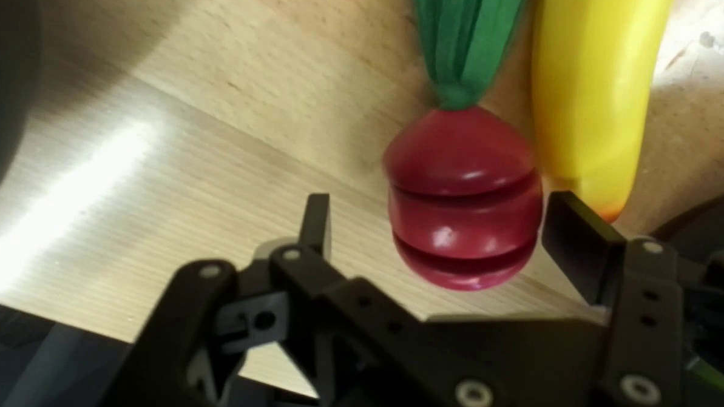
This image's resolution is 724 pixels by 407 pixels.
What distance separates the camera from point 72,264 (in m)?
0.192

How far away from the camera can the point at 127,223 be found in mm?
184

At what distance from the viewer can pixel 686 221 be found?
0.633ft

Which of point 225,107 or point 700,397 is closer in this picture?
point 700,397

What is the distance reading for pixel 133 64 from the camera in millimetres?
155

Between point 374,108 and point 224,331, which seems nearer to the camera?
point 224,331

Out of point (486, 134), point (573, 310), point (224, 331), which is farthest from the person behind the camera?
point (573, 310)

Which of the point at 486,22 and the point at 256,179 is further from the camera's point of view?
the point at 256,179

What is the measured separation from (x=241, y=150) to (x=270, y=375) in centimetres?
12.0

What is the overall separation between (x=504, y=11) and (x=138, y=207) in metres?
0.152

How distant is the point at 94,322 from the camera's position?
8.09 inches

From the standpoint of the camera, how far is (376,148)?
172 millimetres

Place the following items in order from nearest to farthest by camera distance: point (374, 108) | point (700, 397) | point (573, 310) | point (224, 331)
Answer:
1. point (700, 397)
2. point (224, 331)
3. point (374, 108)
4. point (573, 310)

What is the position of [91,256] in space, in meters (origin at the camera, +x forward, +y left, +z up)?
(0.190, 0.114, -0.023)

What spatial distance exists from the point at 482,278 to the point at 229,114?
106mm

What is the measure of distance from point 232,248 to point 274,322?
0.285 ft

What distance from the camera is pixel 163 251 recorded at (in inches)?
7.49

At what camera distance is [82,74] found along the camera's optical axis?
0.513 ft

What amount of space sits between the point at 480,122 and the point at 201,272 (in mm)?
88

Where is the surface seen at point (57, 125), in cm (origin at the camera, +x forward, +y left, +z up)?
(16.4, 11.1, 2.8)

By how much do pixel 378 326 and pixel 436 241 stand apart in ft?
0.190

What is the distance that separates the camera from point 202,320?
9.2 cm

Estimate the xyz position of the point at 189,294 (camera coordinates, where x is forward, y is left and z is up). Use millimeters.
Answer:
(99, 38, -20)
